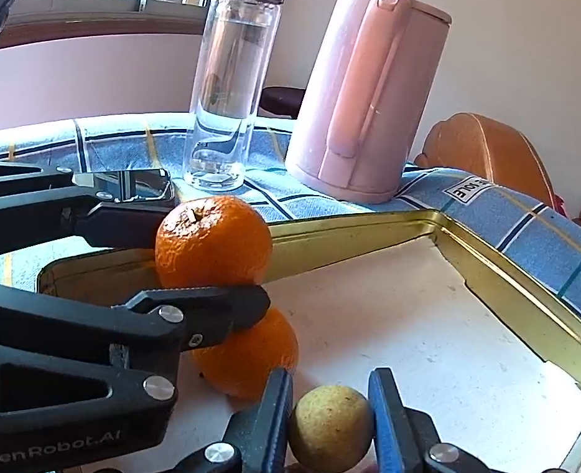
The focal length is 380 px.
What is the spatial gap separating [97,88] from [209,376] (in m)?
1.533

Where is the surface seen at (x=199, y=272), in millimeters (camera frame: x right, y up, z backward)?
(-32, -12, -129)

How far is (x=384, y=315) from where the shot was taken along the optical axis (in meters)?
0.232

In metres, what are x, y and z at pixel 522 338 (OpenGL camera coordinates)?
(0.172, -0.073, -0.239)

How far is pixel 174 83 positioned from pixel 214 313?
1.895 metres

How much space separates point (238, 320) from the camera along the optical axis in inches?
5.15

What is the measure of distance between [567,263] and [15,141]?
0.585 metres

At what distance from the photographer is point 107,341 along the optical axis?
0.084 m

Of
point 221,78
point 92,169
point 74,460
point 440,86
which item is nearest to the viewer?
point 74,460

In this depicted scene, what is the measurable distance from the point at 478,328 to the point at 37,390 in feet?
0.852

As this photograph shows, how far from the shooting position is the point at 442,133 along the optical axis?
1.685m

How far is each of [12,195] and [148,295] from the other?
0.069 meters

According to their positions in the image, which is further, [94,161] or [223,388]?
[94,161]

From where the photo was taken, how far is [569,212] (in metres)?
2.123

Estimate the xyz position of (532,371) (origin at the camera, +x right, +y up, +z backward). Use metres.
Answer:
(0.165, -0.089, -0.211)

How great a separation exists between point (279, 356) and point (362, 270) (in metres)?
0.128

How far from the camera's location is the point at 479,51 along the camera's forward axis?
1.947 m

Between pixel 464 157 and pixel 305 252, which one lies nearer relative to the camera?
pixel 305 252

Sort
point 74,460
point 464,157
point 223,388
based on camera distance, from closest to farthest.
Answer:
point 74,460, point 223,388, point 464,157

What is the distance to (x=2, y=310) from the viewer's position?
70 mm

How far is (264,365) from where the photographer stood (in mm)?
147

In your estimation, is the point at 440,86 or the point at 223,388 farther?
the point at 440,86

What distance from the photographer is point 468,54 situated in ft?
6.504
